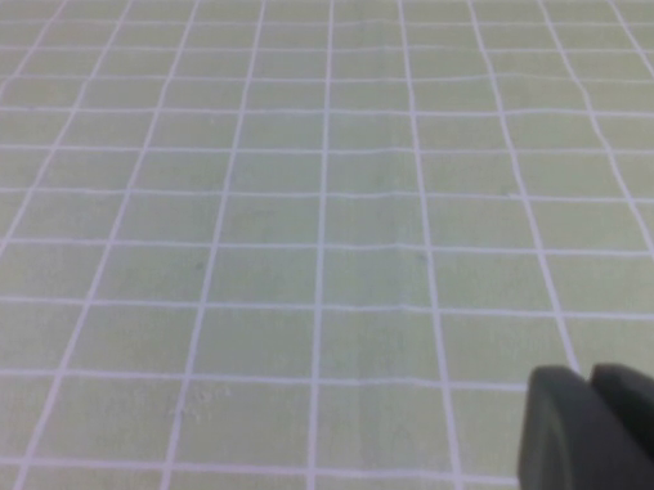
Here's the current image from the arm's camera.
**Estimate depth: the spot at pixel <375, 378>. Use centimeters. No need to be exact. Digits only.**
30

**how far between the spot at pixel <220, 242> and the spot at pixel <581, 181>
Use centimeters. No need to be exact. Digits only.**
18

**Which one is more distant from the lens: the spot at pixel <220, 242> or the spot at pixel <358, 387>?**
spot at pixel <220, 242>

**Can you tell how far the spot at pixel <13, 185> is from the camera in centimeters? No need to be exact. Digits only.**
40

**How far away from the viewer does the spot at pixel <597, 206> sit in centimeters? No need to be exact. Digits only.**
39

